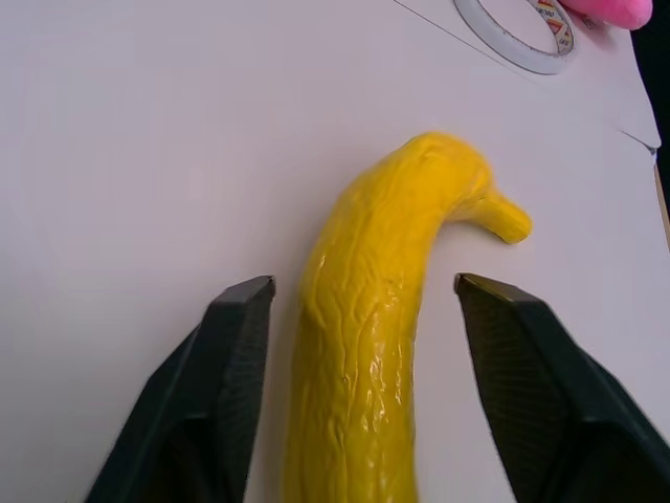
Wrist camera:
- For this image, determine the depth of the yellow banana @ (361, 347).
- 0.089 meters
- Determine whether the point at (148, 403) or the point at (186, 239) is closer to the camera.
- the point at (148, 403)
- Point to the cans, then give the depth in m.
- I can't tell, because I don't see any cans.
